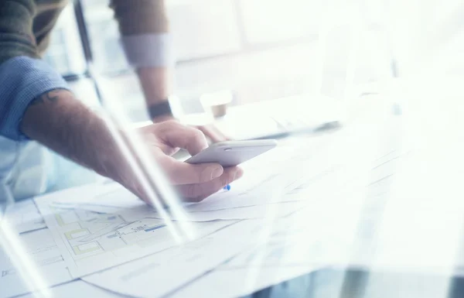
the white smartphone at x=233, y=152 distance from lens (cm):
74.3
